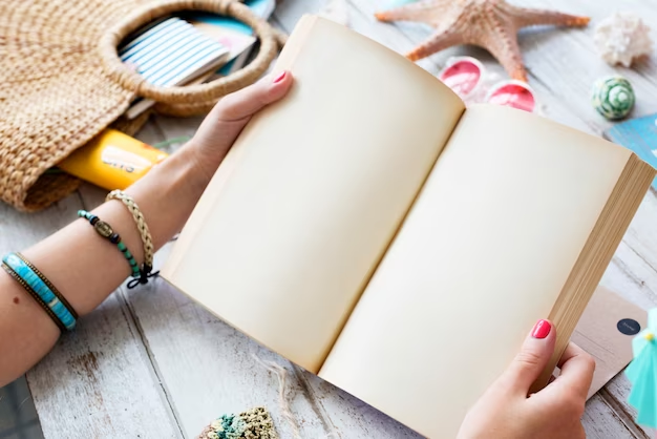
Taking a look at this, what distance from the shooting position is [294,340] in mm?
588

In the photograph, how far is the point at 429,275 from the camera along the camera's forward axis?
1.86 ft

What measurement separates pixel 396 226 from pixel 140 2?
0.58m

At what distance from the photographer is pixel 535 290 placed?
1.77 feet

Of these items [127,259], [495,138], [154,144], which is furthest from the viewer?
[154,144]

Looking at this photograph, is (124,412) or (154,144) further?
(154,144)

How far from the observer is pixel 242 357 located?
0.65 meters

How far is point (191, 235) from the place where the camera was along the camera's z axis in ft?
2.07

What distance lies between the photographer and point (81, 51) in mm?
897

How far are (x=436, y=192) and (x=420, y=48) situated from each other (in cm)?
35

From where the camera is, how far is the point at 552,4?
3.16ft

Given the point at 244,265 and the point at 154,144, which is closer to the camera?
the point at 244,265

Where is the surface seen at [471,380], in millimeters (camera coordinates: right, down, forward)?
(115, 129, 537)

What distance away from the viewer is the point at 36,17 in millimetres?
918

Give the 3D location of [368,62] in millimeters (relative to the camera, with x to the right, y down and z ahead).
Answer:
(38, -146, 623)

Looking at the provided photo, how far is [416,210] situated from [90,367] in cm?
35

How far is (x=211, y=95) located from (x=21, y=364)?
0.39m

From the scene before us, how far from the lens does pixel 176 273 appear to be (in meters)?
0.63

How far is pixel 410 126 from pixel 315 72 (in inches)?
4.2

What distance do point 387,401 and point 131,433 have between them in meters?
0.24

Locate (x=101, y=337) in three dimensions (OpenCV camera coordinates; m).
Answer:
(-0.23, 0.12, 0.68)

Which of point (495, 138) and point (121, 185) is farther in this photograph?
point (121, 185)

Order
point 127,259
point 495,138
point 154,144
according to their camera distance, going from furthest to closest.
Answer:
1. point 154,144
2. point 127,259
3. point 495,138
